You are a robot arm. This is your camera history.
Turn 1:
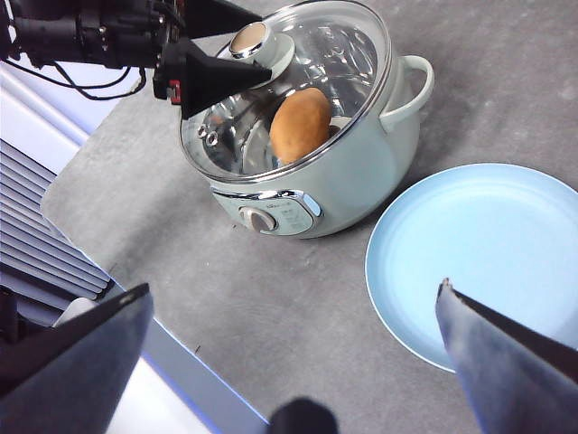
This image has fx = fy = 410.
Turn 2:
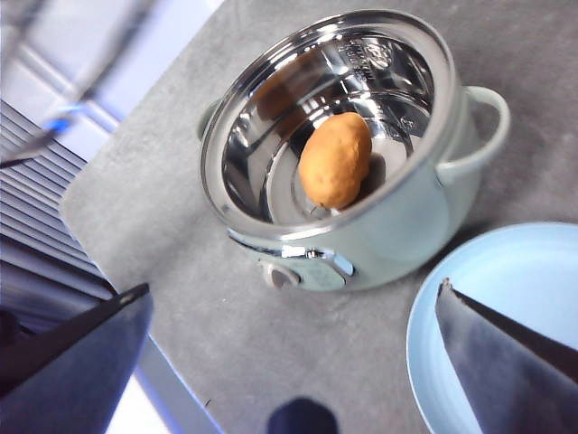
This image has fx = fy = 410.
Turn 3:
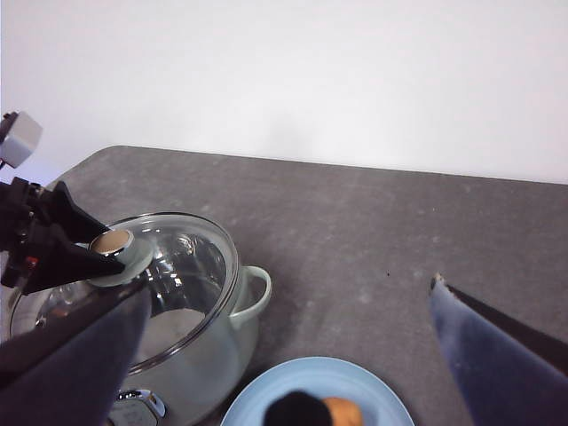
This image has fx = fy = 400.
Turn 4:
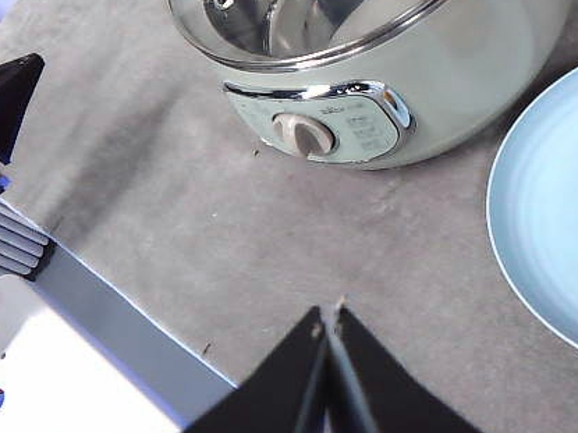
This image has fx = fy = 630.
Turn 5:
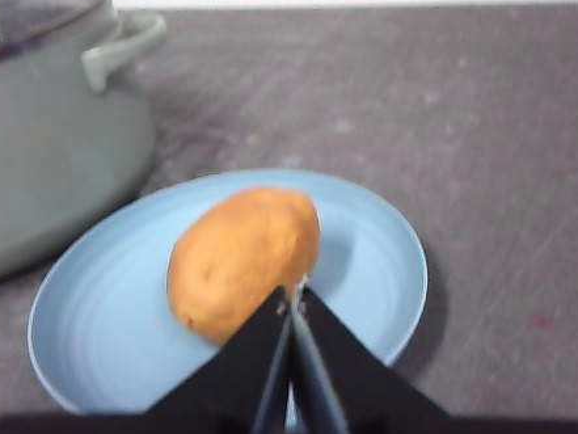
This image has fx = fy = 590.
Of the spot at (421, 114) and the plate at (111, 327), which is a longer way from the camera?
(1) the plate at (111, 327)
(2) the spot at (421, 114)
2
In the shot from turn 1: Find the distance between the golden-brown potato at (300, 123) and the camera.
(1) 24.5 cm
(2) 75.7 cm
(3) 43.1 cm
3
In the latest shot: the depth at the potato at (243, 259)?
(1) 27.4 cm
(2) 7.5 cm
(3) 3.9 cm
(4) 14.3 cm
1
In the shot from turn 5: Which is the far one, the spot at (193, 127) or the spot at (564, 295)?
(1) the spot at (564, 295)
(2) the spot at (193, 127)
2
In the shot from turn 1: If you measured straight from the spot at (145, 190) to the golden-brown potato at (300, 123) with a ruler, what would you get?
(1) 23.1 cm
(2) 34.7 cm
2
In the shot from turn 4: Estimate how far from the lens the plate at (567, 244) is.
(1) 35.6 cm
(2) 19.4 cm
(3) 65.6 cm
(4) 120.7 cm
1
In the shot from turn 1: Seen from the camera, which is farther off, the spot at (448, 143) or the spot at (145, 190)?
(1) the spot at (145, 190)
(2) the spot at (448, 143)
1
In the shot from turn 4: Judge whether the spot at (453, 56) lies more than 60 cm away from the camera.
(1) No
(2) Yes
1
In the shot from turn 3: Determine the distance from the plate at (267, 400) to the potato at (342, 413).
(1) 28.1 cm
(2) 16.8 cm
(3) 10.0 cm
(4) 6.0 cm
3
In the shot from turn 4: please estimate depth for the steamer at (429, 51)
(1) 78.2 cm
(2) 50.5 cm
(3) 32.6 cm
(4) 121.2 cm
3
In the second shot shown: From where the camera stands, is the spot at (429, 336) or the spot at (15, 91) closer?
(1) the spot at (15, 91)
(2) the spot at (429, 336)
2
